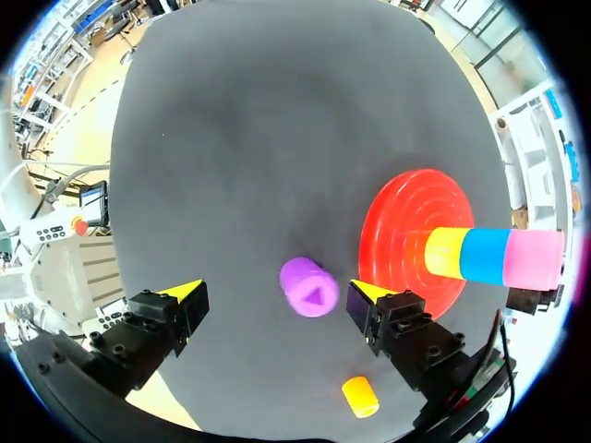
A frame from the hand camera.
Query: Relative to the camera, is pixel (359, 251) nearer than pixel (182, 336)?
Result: no
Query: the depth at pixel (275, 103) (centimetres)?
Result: 17 cm
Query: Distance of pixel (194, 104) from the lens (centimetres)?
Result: 17 cm
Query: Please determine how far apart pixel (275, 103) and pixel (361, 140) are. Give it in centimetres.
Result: 9 cm
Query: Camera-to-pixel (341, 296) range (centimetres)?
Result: 16 cm
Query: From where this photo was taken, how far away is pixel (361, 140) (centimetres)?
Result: 17 cm
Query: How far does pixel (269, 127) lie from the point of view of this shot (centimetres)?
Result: 17 cm
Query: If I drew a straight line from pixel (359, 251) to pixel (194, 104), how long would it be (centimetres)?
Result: 22 cm
